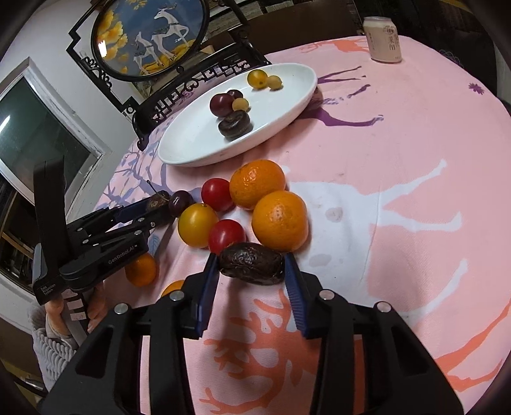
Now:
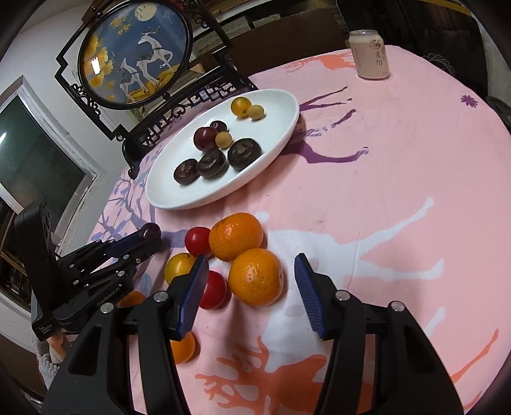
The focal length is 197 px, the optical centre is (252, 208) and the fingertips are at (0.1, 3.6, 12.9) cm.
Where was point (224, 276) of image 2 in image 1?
[243, 226]
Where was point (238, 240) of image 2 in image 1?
[262, 181]
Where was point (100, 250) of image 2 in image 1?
[108, 215]
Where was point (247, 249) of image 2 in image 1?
[271, 191]
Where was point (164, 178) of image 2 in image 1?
[178, 141]
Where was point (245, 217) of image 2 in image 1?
[268, 163]
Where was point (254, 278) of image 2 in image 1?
[282, 214]
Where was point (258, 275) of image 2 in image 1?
[287, 210]
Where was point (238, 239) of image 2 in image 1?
[262, 180]
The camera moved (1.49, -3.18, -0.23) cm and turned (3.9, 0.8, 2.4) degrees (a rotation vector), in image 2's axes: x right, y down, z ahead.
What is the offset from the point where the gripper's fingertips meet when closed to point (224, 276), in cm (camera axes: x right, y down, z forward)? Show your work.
Match in image 1: (243, 226)
Lens distortion: too large to triangulate
Estimated depth: about 16.5 cm
Right of the camera: about -2.5 cm
Down from the camera: about 6.0 cm
Offset = (right, down, depth) - fingertips = (-2.5, 6.0, 16.5) - (0.1, 3.6, 12.9) = (-2.6, 2.4, 3.6) cm
Between the fingers? no
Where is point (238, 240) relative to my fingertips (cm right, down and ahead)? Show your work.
Match in image 1: (262, 181)
Lens distortion: small
Corrected for the turn = (262, 181) rotated by (-3.9, -0.8, -2.4) degrees = (258, 194)
Shift in y = 194 - 240 = -46 px
Pixels from centre = 194 - 208 = -14 px
Depth = (focal length * move down - pixels from centre * move ahead) / shift = (197 * (-3.18) - (-14) * (-0.23)) / (-46) = (-626.46 - 3.22) / (-46) = -629.68 / (-46) = 13.7 cm
Right of the camera = (x - centre x) * depth / focal length = (238 - 252) * 13.7 / 197 = -1.0 cm
Down from the camera = (y - centre y) * depth / focal length = (240 - 208) * 13.7 / 197 = 2.2 cm
Offset = (right, down, depth) - fingertips = (-1.0, 2.2, 13.7) - (0.1, 3.6, 12.9) = (-1.1, -1.4, 0.8) cm
Between the fingers? maybe
